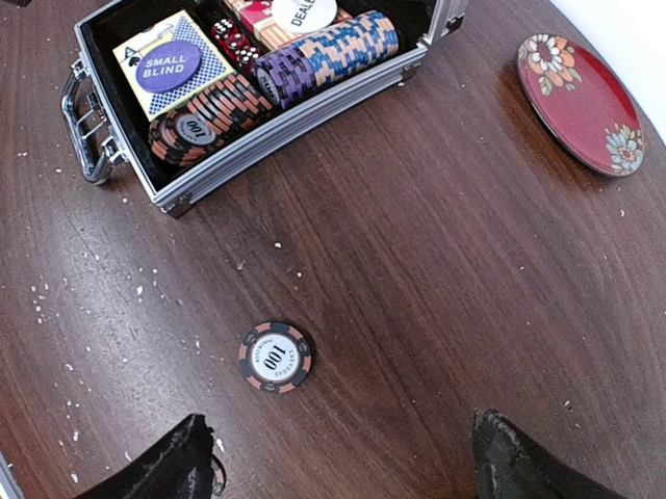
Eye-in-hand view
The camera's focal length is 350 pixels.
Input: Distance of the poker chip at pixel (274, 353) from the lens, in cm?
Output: 18.6 centimetres
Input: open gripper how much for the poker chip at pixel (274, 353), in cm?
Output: 4.0 centimetres
